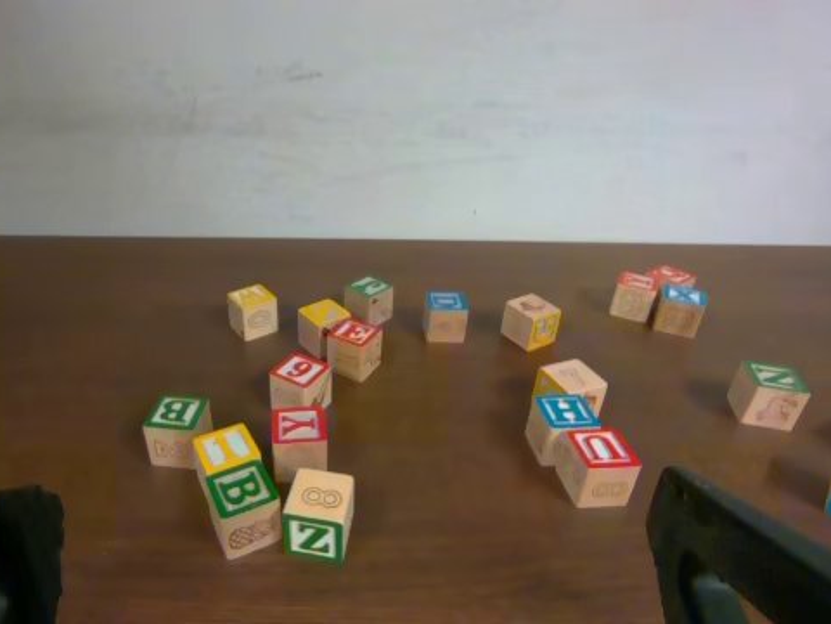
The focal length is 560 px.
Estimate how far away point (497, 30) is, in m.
0.514
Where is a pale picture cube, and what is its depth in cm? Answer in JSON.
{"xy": [177, 422], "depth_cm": 32.1}
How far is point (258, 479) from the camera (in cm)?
28.4
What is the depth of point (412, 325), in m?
0.472
